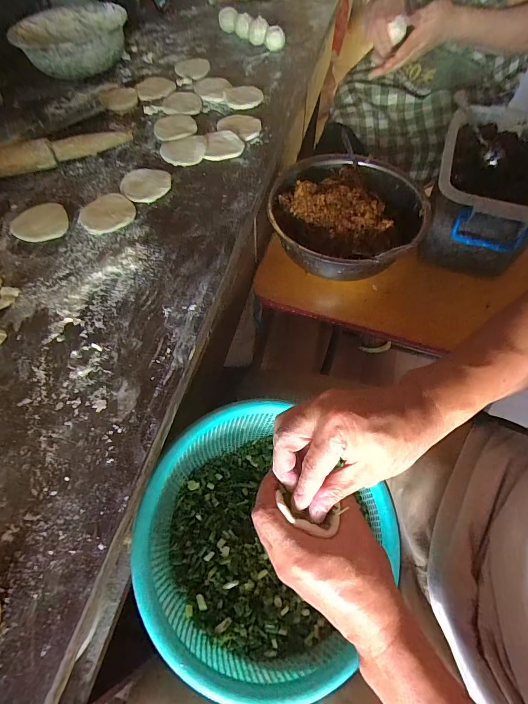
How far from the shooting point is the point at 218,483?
0.470 meters

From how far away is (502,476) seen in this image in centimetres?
35.5

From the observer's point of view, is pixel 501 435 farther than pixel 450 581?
Yes

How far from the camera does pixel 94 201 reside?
1.674ft

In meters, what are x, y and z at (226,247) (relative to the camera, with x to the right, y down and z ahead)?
(-0.050, -0.137, 0.462)

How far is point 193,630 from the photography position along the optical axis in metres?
0.362

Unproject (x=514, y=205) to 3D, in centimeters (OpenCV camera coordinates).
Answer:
(37.0, -21.6, 51.7)

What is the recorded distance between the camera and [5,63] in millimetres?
734

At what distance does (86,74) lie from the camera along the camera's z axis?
713 mm

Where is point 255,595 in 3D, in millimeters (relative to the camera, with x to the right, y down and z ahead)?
(-10, 274, 387)

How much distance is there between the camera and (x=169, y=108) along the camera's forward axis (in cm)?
65.5

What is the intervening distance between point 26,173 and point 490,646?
810mm

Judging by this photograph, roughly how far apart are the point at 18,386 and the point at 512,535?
50.5cm

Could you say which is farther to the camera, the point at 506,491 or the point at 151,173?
the point at 151,173

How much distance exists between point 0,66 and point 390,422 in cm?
98.9

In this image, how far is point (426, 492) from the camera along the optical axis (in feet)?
1.292

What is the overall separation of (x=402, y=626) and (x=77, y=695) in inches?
14.38

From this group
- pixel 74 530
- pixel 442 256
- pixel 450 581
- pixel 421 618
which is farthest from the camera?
pixel 442 256

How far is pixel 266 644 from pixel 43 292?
18.64 inches

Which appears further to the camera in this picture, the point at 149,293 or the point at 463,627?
the point at 149,293

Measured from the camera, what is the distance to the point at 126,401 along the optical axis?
34.5cm

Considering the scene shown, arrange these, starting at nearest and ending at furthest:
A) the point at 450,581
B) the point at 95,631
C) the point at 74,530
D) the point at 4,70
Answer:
the point at 74,530
the point at 450,581
the point at 95,631
the point at 4,70

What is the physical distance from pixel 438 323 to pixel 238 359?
511mm
